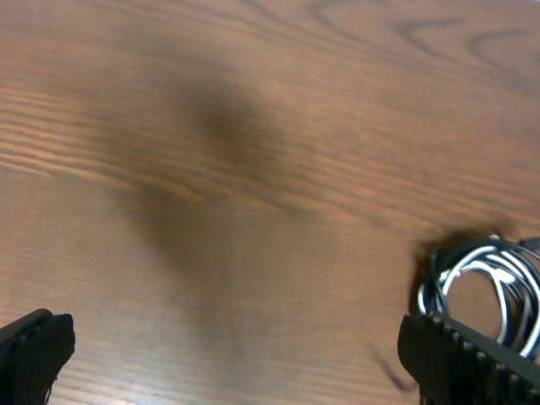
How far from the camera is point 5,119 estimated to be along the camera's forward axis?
31.2 cm

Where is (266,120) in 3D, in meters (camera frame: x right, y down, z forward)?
(-0.005, -0.083, 0.373)

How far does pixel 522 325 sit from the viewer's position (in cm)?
35.8

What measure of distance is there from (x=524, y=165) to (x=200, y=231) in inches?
14.51

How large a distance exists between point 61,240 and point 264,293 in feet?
0.596

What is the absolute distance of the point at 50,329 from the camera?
7.9 centimetres

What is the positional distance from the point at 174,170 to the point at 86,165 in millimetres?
80

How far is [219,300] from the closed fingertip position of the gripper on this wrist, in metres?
0.227

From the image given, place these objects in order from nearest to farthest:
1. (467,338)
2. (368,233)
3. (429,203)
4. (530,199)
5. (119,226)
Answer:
(467,338)
(119,226)
(368,233)
(429,203)
(530,199)

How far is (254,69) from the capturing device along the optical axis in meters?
0.388

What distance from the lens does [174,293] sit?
30.6cm

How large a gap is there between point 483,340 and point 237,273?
25.9 centimetres

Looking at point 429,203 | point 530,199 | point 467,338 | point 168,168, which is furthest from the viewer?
point 530,199

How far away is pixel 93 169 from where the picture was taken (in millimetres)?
319

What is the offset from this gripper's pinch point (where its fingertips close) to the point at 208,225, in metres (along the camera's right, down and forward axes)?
(-0.047, -0.013, 0.234)

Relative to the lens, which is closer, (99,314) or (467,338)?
(467,338)

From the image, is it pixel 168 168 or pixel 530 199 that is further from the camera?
pixel 530 199

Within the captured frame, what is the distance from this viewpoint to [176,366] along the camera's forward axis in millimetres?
291

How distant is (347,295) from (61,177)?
0.279 metres

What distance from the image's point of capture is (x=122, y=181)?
0.322 metres

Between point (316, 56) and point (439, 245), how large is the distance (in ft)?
0.780

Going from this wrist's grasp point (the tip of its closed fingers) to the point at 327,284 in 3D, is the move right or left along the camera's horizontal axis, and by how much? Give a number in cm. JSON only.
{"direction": "right", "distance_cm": 6.1}

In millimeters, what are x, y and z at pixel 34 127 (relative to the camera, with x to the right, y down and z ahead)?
(-217, -69, 317)

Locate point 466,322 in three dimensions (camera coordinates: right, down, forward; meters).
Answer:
(0.185, 0.114, 0.361)

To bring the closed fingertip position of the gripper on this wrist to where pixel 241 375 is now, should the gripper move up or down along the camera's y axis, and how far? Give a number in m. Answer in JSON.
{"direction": "down", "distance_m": 0.109}

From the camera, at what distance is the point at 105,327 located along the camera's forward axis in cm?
28.6

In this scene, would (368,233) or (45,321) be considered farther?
(368,233)
